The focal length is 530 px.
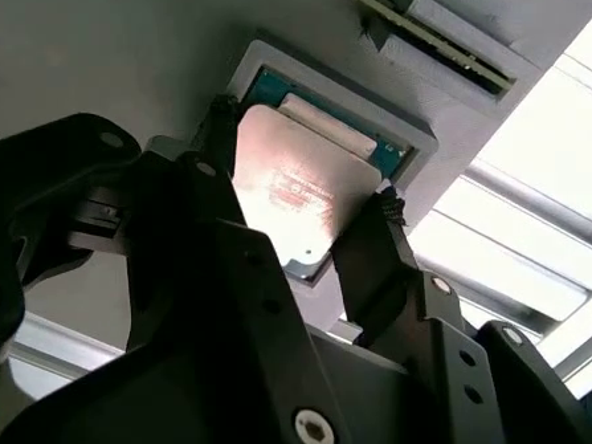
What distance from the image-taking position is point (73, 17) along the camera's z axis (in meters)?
0.137

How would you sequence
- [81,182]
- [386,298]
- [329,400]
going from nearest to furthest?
[329,400] → [81,182] → [386,298]

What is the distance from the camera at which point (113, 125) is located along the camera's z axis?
0.354 feet

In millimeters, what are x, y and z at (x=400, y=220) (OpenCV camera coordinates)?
(28, 0, 145)

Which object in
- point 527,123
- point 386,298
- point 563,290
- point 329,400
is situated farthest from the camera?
point 563,290

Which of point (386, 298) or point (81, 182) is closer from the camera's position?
point (81, 182)

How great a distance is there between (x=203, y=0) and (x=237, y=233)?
0.077m

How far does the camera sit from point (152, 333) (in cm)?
8.9

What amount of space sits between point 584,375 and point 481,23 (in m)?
0.154

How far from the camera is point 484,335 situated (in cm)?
11.4

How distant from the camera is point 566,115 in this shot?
0.161 metres

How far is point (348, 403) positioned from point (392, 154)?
8.4 centimetres

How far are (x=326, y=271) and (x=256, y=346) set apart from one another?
9.7cm

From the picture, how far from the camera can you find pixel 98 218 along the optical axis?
100 mm

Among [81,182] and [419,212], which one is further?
[419,212]

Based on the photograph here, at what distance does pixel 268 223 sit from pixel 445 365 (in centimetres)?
7.5

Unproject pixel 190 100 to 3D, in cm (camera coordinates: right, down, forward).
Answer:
(-3.1, -3.5, 15.0)

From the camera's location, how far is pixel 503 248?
0.188 metres

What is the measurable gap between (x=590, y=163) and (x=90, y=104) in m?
0.154

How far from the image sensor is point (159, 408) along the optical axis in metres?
0.064

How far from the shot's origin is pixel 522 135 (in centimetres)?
16.4

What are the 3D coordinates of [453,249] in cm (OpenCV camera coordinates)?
(5.5, 1.0, 18.8)

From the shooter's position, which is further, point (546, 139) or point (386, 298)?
point (546, 139)
